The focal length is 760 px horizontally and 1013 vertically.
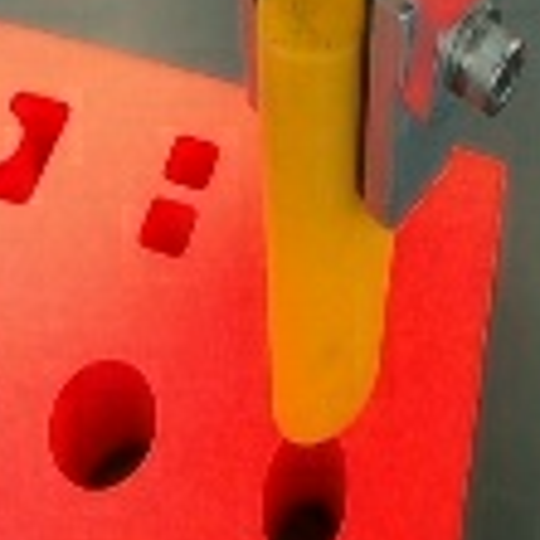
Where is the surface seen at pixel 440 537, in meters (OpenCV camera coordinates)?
(0.052, 0.062, 0.229)

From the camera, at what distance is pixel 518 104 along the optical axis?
0.372 metres

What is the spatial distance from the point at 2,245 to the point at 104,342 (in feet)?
0.172

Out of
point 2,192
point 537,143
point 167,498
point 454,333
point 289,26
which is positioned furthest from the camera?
point 537,143

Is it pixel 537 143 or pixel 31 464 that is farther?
pixel 537 143

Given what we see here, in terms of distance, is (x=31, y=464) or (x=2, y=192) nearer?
(x=31, y=464)

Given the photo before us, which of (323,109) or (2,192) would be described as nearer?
(323,109)

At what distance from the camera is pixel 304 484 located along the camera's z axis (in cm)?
26.5

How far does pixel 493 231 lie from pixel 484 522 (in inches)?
3.24

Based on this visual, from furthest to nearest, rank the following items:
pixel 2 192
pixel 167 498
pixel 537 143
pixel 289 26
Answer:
pixel 537 143 → pixel 2 192 → pixel 167 498 → pixel 289 26

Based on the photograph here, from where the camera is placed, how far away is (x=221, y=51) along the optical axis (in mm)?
394

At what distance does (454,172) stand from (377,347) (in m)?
0.115

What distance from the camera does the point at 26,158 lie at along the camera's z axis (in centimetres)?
31.2

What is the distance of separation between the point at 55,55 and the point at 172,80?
2.04 inches

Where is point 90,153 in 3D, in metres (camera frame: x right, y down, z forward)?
(-0.070, -0.034, 0.301)

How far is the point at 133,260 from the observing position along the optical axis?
0.278 m

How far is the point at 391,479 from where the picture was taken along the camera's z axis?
23.8cm

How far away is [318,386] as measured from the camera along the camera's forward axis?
0.188 metres

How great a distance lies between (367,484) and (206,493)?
50mm

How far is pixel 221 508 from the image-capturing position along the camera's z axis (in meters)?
0.236

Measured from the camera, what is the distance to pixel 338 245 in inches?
6.08

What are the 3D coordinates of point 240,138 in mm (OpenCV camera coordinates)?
(-11, -39, 301)

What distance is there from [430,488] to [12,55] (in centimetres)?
21.9
